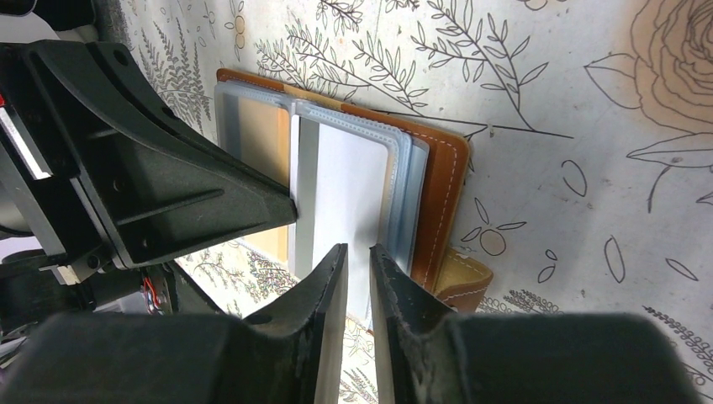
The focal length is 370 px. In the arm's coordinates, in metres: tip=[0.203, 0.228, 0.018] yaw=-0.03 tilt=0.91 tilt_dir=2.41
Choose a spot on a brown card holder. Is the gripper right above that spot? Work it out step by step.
Brown card holder: at (451, 275)
Going straight down, the gripper lands at: (382, 239)
Offset right in the picture ≈ 0.035 m
Offset up in the picture ≈ -0.003 m
Picture right, in the arm's axes = (cos(yaw), sin(yaw)) = (cos(-0.03), sin(-0.03)) = (1.000, -0.030)
Picture up, in the arm's axes = (-sin(yaw), cos(yaw)) = (0.030, 1.000)
Move = offset right × picture right + offset up × picture up = 0.035 × (1.000, -0.030) + (-0.003) × (0.030, 1.000) = (0.035, -0.004) m
New position = tip + move = (0.203, 0.228) + (0.035, -0.004) = (0.238, 0.224) m
Distance to move = √(0.035² + (-0.004)²) = 0.035 m
Lined up (within 0.02 m)? 0.035 ≥ 0.02, so no
